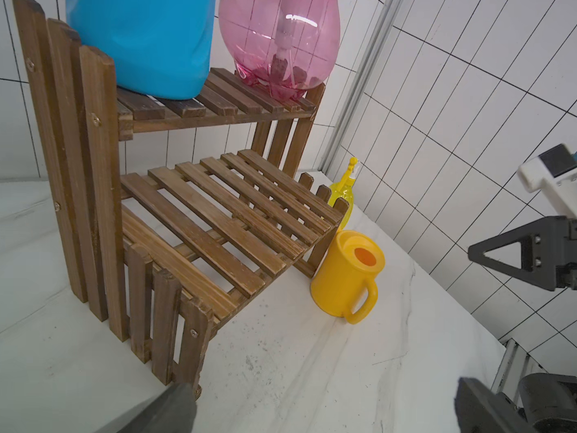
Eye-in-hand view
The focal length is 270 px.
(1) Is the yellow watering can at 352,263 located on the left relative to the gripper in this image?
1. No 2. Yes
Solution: 1. No
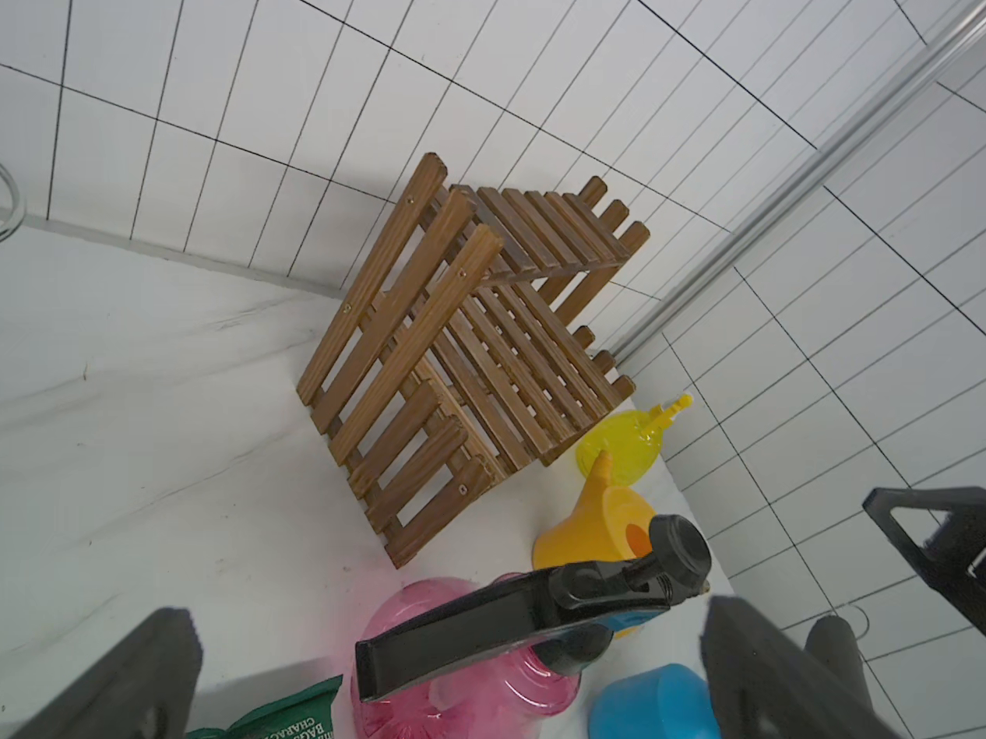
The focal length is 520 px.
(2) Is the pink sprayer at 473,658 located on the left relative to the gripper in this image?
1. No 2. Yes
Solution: 1. No
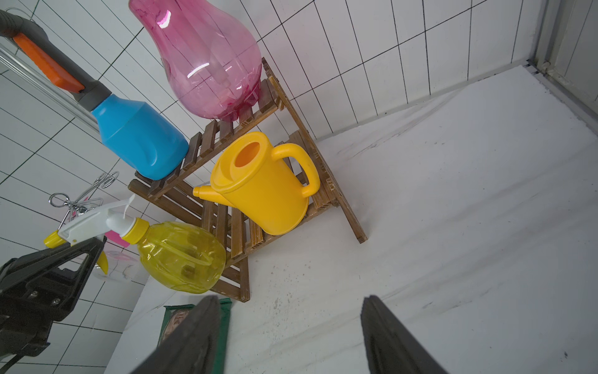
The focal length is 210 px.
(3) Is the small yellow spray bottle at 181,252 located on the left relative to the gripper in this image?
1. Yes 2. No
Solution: 1. Yes
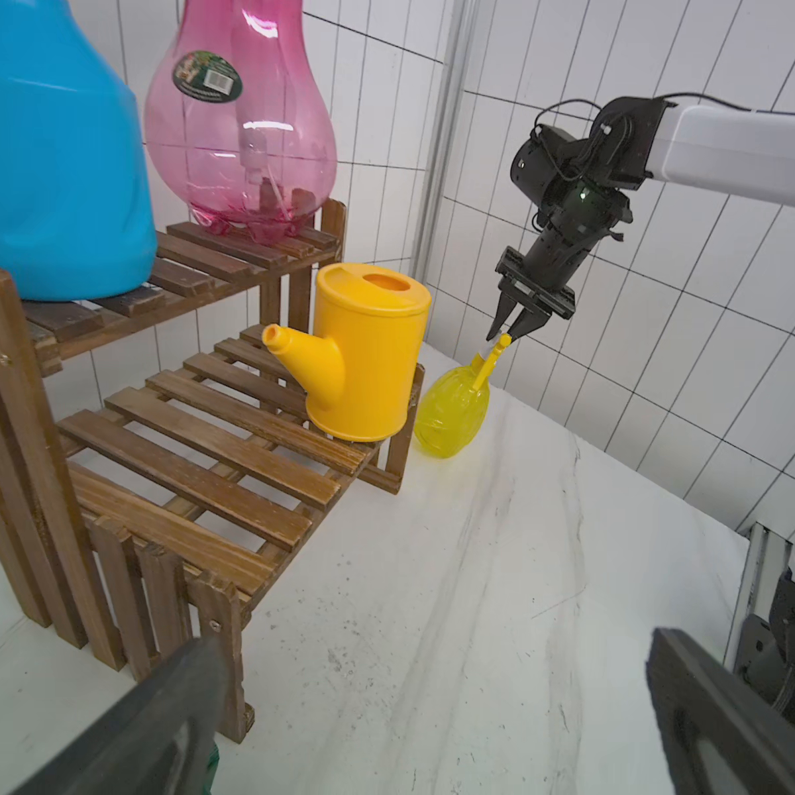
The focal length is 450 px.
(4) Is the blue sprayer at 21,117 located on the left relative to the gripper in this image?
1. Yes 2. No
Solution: 1. Yes
